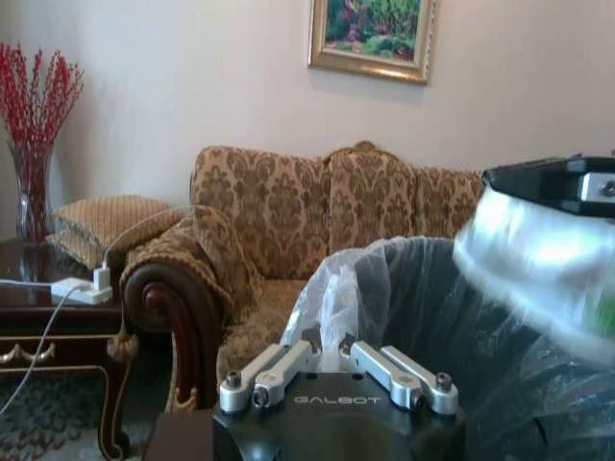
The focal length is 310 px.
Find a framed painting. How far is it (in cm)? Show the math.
Location: (370, 37)
Edge pixels: (310, 34), (431, 42)
Size in the image = √((431 − 310)² + (42 − 34)²) = 121 px
True size ≈ 79.9 cm
Depth = focal length × true size ÷ size in the image = 310 × 79.9 ÷ 121 = 204.7 cm
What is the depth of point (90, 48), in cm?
173.9
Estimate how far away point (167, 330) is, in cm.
111.4
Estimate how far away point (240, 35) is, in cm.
187.0
